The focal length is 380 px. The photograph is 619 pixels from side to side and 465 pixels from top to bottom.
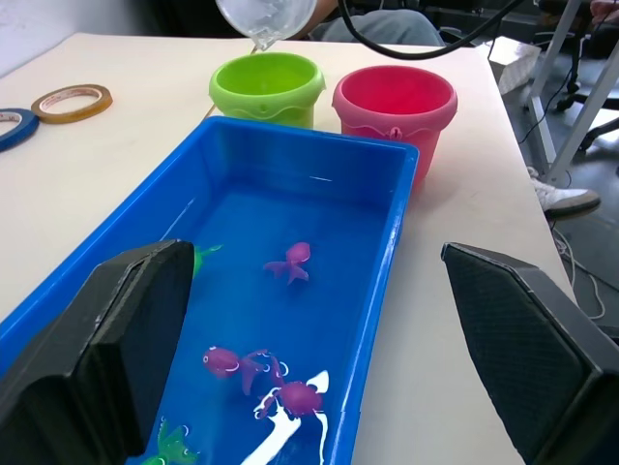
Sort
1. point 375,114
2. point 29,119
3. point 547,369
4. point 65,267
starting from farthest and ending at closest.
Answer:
point 29,119 > point 375,114 > point 65,267 > point 547,369

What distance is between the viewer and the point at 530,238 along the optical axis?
0.345 metres

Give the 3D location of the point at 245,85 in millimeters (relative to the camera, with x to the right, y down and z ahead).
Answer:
(-74, -168, 437)

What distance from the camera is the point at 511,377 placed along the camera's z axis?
70 mm

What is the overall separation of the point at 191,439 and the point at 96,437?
0.596 feet

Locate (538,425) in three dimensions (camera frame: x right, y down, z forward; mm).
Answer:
(38, 32, 63)

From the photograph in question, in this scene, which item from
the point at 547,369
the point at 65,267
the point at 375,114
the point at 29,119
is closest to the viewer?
the point at 547,369

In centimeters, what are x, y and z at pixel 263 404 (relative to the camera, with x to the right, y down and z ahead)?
(-2.7, 10.1, 22.4)

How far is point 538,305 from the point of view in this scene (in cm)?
6.4

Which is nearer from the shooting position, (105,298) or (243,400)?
(105,298)

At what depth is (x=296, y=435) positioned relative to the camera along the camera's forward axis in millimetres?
213

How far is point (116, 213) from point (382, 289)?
0.602 ft

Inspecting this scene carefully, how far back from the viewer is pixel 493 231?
0.352 meters

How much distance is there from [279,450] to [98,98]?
0.593m

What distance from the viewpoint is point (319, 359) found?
0.798ft

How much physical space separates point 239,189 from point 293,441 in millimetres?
237

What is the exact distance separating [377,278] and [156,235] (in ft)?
0.578

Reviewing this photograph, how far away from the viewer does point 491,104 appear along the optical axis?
53.0 centimetres

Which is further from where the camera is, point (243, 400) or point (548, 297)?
point (243, 400)

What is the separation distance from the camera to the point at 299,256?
11.88 inches

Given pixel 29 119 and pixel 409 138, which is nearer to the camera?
pixel 409 138

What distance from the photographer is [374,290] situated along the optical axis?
0.213 meters

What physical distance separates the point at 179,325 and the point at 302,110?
13.24 inches
